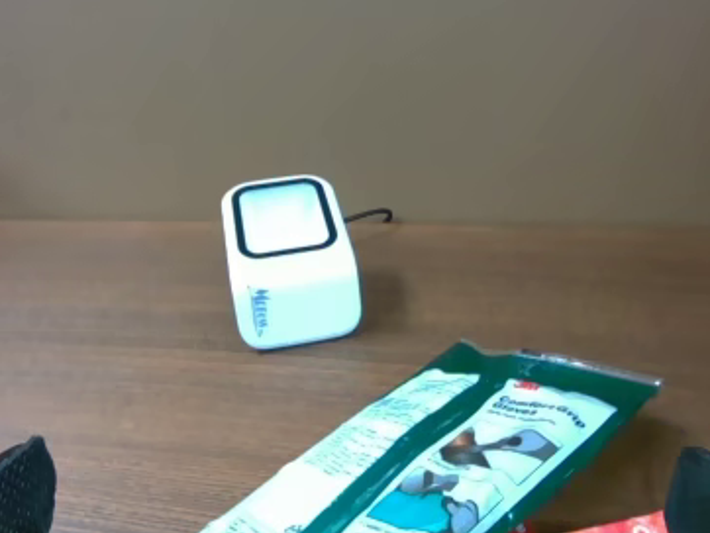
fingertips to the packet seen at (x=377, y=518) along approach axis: 127 mm
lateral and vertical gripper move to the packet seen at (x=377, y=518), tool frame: right by 6 mm, down by 149 mm
